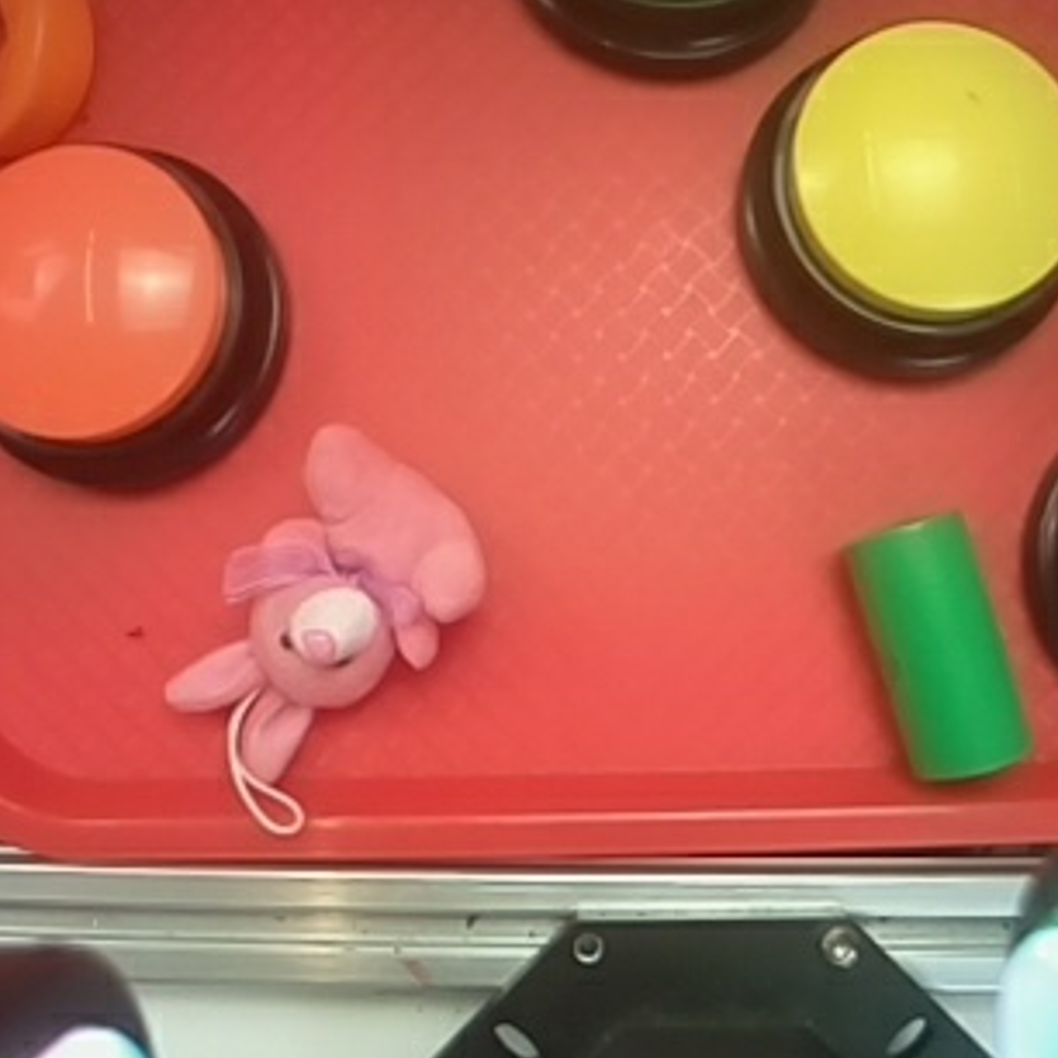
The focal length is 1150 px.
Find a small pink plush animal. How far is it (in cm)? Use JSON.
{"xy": [330, 610], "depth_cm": 26.3}
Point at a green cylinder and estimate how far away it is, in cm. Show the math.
Location: (938, 651)
Edges: (900, 526), (981, 779)
Size in the image = √((981 - 900)² + (779 - 526)²) = 266 px
Actual size ≈ 6.5 cm
Distance = focal length × actual size / size in the image = 1150 × 6.5 / 266 = 28.1 cm
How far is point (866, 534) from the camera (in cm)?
30.1
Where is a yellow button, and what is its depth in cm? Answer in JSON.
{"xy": [931, 178], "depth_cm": 27.0}
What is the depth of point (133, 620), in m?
0.295
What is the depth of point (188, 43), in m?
0.305
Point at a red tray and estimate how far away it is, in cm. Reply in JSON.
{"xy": [596, 357], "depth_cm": 30.0}
